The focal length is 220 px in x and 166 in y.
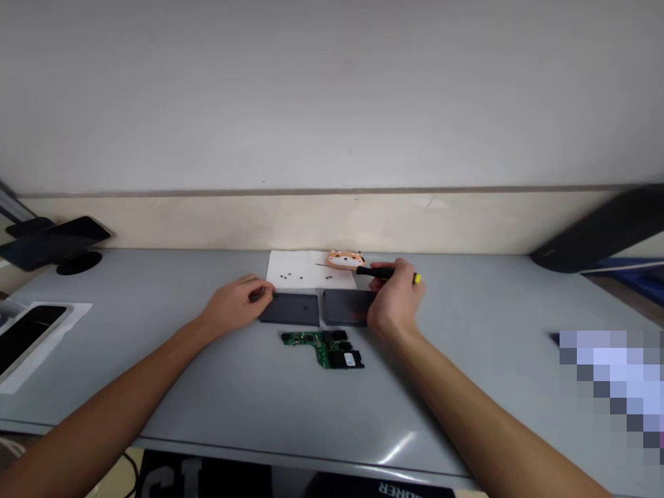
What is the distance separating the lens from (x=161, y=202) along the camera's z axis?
33.1 cm

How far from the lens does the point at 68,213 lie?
310 mm

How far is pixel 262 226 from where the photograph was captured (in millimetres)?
407

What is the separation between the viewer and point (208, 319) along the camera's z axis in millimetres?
281

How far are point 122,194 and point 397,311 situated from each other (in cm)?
51.2

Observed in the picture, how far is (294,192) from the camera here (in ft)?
1.213

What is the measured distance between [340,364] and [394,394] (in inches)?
2.62

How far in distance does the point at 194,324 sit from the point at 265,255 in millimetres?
229

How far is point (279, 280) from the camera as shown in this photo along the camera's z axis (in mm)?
408

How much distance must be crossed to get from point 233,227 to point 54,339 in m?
0.382

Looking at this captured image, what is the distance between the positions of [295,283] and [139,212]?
14.25 inches

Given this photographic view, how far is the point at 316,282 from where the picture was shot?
16.57 inches

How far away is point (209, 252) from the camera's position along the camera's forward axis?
0.448 m

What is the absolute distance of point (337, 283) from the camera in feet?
1.414

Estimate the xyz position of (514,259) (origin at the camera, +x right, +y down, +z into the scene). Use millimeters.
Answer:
(354, 26, 569)

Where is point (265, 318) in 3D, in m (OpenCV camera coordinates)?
(-0.106, 0.150, 0.337)

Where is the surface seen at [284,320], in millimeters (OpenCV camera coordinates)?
(-76, 152, 345)
